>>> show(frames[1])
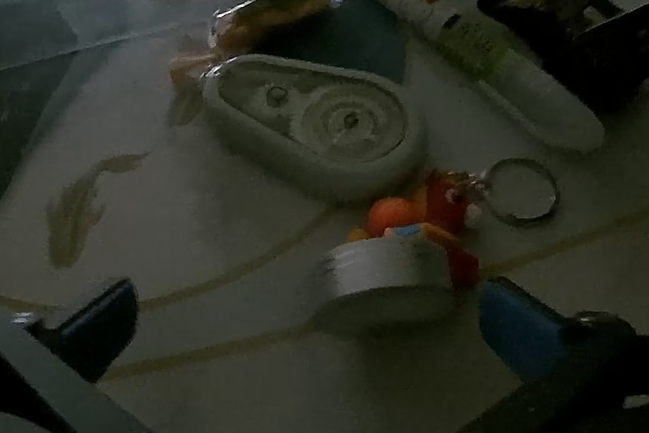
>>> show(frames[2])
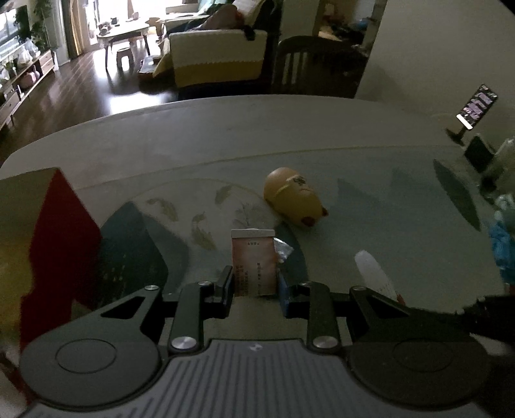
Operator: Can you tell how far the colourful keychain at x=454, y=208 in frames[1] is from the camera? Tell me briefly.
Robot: Roughly 17.9cm.
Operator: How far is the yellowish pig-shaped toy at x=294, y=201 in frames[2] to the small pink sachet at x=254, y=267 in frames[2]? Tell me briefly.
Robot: 12.0cm
